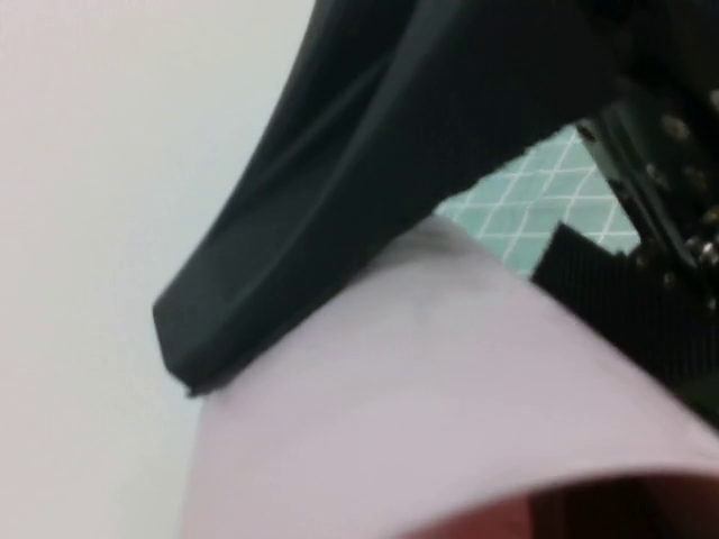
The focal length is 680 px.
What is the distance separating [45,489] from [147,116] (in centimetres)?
25.0

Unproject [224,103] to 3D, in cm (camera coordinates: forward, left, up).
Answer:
(51.1, 10.2, 12.8)

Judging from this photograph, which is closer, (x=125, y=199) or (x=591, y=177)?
(x=125, y=199)

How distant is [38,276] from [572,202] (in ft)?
1.38

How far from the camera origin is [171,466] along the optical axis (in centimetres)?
50.4

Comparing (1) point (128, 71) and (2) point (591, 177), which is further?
(2) point (591, 177)

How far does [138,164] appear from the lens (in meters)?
0.46

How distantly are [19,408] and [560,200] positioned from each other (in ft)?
1.46

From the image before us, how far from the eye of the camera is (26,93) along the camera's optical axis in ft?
1.32

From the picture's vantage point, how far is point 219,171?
51.2cm

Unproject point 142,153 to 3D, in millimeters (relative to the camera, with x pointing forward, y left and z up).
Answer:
(463, 148, 83)

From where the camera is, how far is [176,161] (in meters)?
0.48

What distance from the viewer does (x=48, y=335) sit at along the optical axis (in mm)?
425

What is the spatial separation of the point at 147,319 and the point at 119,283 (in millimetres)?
34

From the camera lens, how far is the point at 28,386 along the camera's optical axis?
0.42 meters

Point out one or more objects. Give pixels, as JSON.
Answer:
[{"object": "cup", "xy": [449, 393]}]

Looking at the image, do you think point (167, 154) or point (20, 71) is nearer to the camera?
point (20, 71)

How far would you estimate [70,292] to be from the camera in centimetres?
43.3
